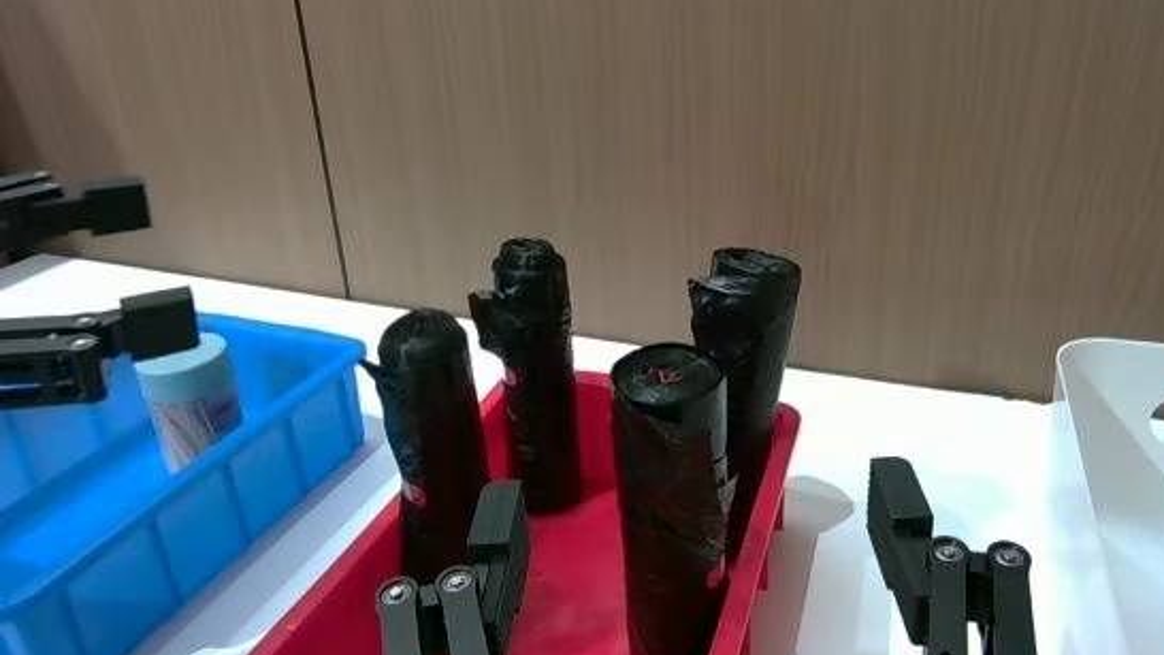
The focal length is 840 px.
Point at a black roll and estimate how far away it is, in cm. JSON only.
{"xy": [523, 316], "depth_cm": 44.0}
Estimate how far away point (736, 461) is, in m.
0.437
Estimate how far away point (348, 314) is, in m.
0.735
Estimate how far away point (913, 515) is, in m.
0.145
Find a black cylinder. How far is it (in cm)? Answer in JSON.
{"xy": [666, 385], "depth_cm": 32.2}
